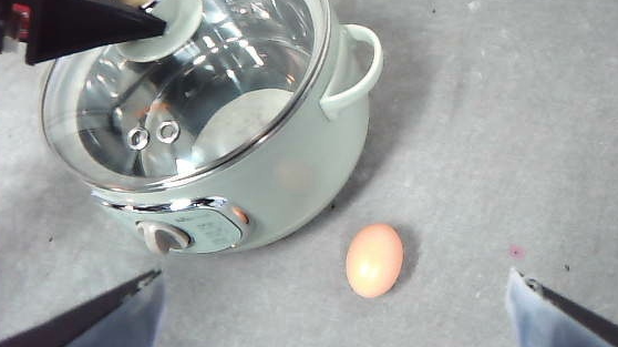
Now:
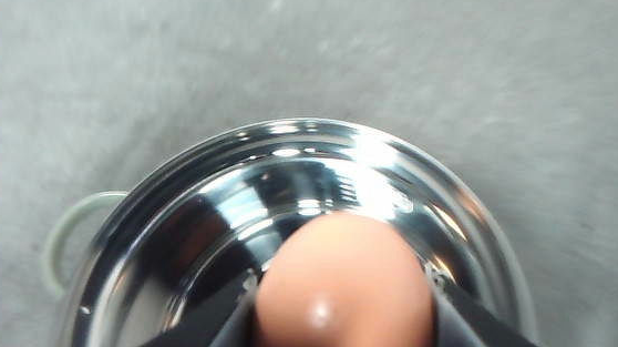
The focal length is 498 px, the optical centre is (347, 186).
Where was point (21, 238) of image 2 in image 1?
[29, 149]
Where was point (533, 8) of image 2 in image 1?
out of view
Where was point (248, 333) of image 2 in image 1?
on the gripper
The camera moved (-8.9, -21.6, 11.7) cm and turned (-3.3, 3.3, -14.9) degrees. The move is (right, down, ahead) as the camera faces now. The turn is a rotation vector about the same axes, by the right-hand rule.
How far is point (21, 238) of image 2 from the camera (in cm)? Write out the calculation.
In image 1: (29, 149)
Lens distortion: small
Corrected for the turn = (29, 149) rotated by (3.3, -3.3, 14.9) degrees = (9, 30)
Shift in y = 30 - 238 = -208 px
Pixels from centre = 30 - 186 = -156 px
Depth = (focal length · move down - pixels from centre · move ahead) / shift = (498 · (-21.6) - (-156) · 11.7) / (-208) = (-10756.8 - (-1825.2)) / (-208) = -8931.6 / (-208) = 42.9 cm
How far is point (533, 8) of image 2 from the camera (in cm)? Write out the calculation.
In image 1: out of view, so can't triangulate
Depth ≈ 50.4 cm
